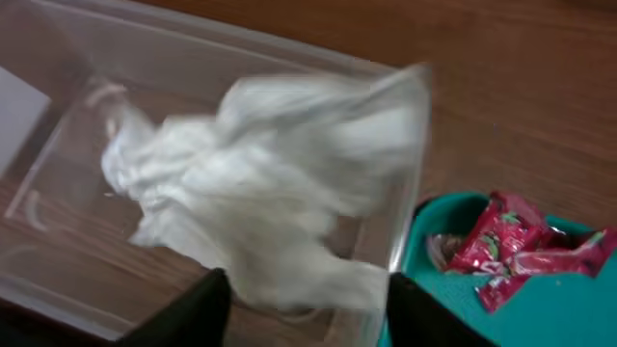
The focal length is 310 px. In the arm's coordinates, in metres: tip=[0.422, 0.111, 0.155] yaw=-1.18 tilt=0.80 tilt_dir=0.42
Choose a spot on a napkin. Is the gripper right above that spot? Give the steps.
Napkin: pixel (260, 193)
Spot straight below the gripper: (313, 285)
Error right in the image ≈ -0.040 m
Error up in the image ≈ 0.066 m
Image right, in the arm's axes = (cos(yaw), sin(yaw)) = (cos(-1.18), sin(-1.18)) = (0.381, -0.925)
Image up, in the arm's axes = (-sin(yaw), cos(yaw)) = (0.925, 0.381)
Move = error right * image right + error up * image up = -0.040 * (0.381, -0.925) + 0.066 * (0.925, 0.381) = (0.046, 0.062) m
Goal = tip + move = (0.422, 0.111) + (0.046, 0.062) = (0.468, 0.173) m
Distance to move = sqrt(0.046^2 + 0.062^2) = 0.077 m
Lined up (within 0.02 m)? 0.077 >= 0.02, so no
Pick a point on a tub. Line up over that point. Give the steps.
Tub: pixel (67, 222)
Spot straight below the gripper: (313, 285)
Error right in the image ≈ -0.217 m
Error up in the image ≈ 0.049 m
Image right, in the arm's axes = (cos(yaw), sin(yaw)) = (cos(-1.18), sin(-1.18)) = (0.381, -0.925)
Image up, in the arm's axes = (-sin(yaw), cos(yaw)) = (0.925, 0.381)
Move = error right * image right + error up * image up = -0.217 * (0.381, -0.925) + 0.049 * (0.925, 0.381) = (-0.037, 0.219) m
Goal = tip + move = (0.422, 0.111) + (-0.037, 0.219) = (0.385, 0.330) m
Distance to move = sqrt((-0.037)^2 + 0.219^2) = 0.222 m
Already lined up (within 0.02 m)? 0.222 >= 0.02, so no
